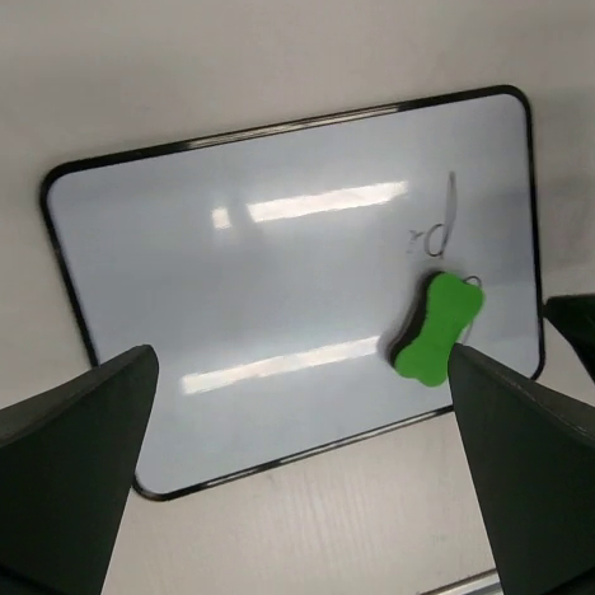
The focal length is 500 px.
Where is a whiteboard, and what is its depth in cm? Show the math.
Position in the image: (262, 254)
Endpoints: (84, 337), (537, 253)
Apparent size = sqrt((537 - 84)^2 + (337 - 253)^2) = 461 px
Actual size: about 29.4 cm
Distance = focal length * actual size / apparent size = 500 * 29.4 / 461 = 31.9 cm
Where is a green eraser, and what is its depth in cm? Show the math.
Position in the image: (449, 303)
Endpoints: (412, 378), (459, 279)
Apparent size = sqrt((459 - 412)^2 + (378 - 279)^2) = 110 px
Actual size: about 7.0 cm
Distance = focal length * actual size / apparent size = 500 * 7.0 / 110 = 31.8 cm
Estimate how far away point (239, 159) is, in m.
0.28
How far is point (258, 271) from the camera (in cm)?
29.7
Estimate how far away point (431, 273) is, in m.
0.32
